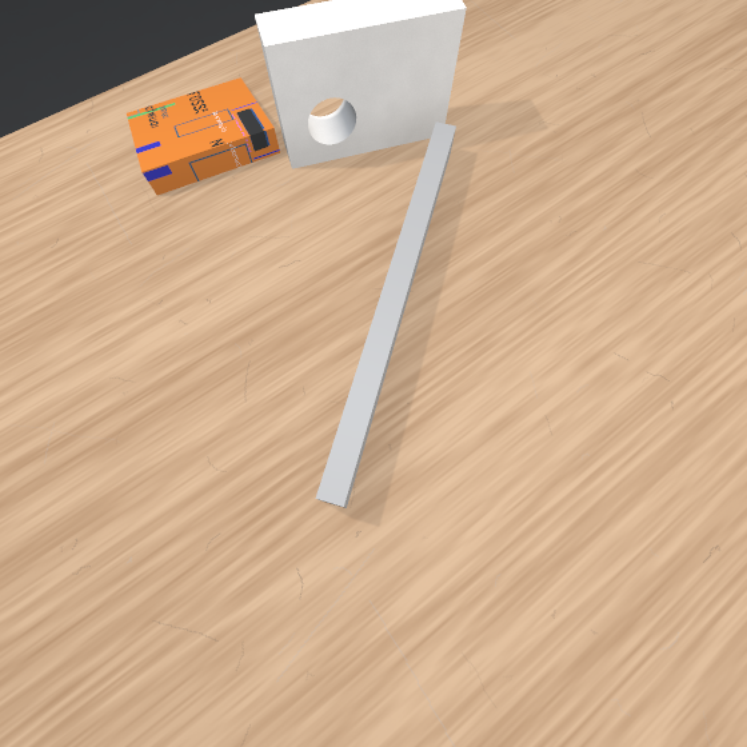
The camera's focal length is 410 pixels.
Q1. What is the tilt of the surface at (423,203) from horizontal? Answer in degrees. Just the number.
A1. 1

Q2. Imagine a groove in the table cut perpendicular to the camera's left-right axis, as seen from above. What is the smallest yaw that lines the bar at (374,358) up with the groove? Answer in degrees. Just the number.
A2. 15

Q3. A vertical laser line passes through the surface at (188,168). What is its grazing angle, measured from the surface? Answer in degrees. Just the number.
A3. 0

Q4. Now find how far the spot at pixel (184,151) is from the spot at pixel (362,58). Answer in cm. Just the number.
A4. 12.9

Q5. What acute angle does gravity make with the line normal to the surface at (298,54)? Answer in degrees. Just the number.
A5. 90

